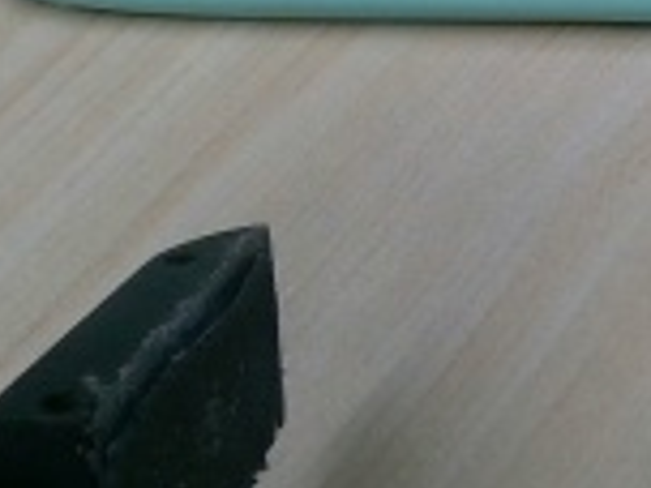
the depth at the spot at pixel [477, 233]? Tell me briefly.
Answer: That's 5.1 in.
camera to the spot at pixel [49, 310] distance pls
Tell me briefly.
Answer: 5.4 in or so.
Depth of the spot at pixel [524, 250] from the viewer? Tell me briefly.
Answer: Close to 5.0 in.
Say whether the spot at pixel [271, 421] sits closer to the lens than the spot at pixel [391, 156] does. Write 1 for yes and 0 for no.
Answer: 1
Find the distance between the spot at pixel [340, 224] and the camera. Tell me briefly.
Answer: Roughly 5.3 in from the viewpoint.
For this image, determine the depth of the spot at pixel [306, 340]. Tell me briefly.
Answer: About 5.0 in from the camera.
